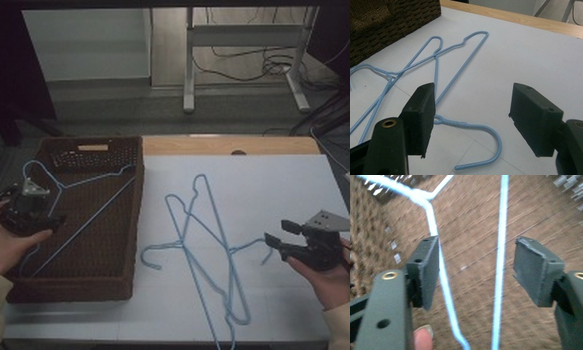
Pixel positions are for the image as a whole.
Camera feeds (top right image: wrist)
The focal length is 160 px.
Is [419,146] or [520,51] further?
[520,51]

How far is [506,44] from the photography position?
32.8 centimetres

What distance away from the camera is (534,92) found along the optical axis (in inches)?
3.51

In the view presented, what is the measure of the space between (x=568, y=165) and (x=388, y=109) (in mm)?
232

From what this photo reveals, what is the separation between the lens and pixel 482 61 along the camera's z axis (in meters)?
0.296

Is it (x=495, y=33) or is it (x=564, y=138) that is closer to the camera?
(x=564, y=138)

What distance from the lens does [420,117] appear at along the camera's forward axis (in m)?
0.071

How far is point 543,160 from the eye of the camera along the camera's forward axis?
0.578 feet

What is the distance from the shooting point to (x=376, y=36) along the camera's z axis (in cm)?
32.2

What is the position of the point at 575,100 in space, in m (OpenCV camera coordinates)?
(0.152, 0.018, 0.227)

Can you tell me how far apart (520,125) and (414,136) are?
0.195 feet

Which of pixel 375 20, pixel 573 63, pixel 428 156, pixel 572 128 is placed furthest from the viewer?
pixel 375 20

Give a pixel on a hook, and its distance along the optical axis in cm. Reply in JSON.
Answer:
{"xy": [499, 145], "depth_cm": 18.7}

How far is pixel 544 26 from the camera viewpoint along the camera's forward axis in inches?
16.06

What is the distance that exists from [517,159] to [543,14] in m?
1.969

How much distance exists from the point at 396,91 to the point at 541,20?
0.406m

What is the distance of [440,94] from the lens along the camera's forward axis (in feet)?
0.814

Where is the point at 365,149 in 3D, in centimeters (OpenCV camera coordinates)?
(-4.1, 2.5, 6.2)
